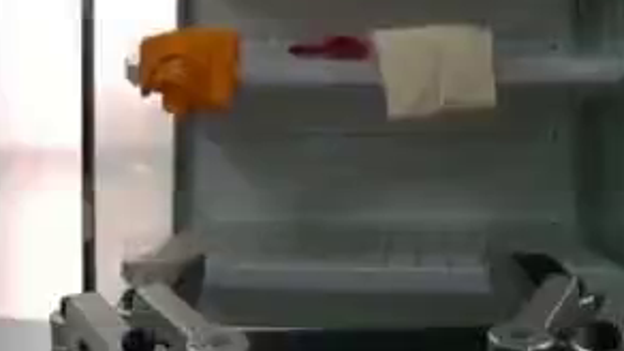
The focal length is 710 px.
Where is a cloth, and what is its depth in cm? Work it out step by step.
Pixel: (434, 56)
Edges: (380, 75), (493, 64)
Size in the image = √((493 − 380)² + (75 − 64)²) = 114 px
Real size ≈ 19.3 cm
Distance from the camera = focal length × real size ÷ size in the image = 710 × 19.3 ÷ 114 = 120.2 cm
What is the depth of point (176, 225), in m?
1.653
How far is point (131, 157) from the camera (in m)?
1.374
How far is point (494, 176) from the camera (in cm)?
156.4
